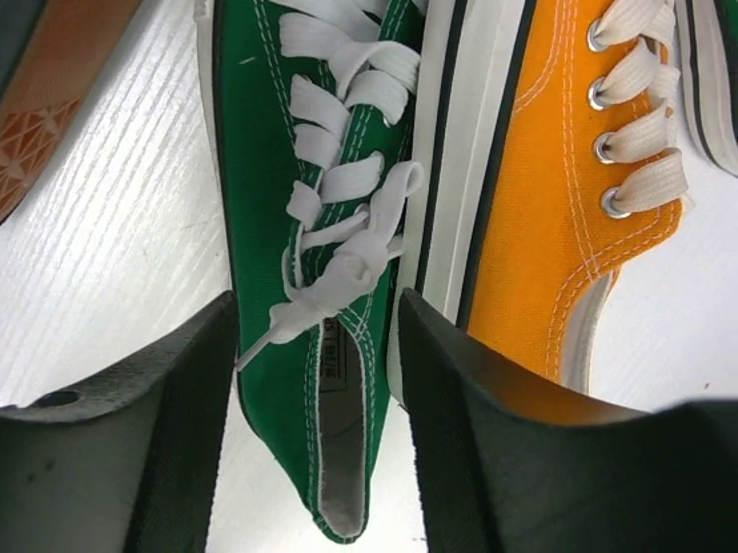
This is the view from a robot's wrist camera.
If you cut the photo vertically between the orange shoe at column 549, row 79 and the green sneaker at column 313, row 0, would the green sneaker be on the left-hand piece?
Yes.
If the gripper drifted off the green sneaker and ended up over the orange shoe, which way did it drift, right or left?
Right.
